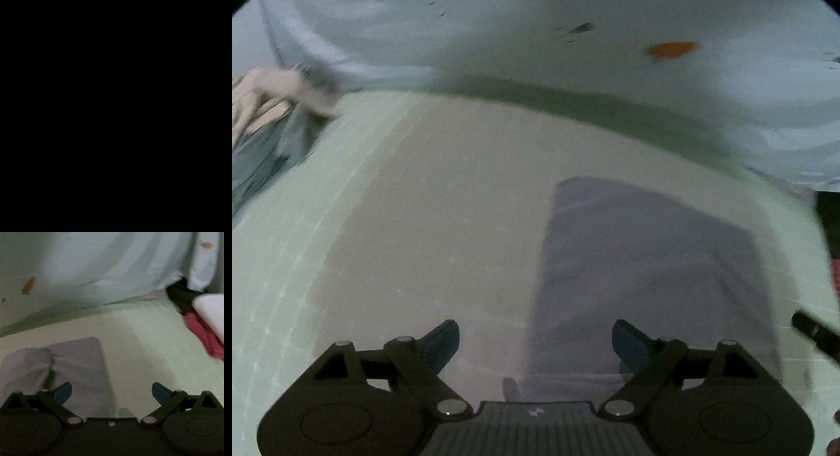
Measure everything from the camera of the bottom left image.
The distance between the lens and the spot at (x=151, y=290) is 0.484 m.
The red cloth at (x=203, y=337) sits 0.300 m from the camera.
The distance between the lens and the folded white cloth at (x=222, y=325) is 0.252 m.
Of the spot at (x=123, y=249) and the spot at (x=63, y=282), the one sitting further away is the spot at (x=63, y=282).
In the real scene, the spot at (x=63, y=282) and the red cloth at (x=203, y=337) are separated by 0.460 m, point to point.
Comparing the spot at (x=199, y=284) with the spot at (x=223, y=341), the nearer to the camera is the spot at (x=223, y=341).
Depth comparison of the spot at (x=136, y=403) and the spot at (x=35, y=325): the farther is the spot at (x=35, y=325).
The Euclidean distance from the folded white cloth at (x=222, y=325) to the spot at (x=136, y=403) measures 0.308 m.
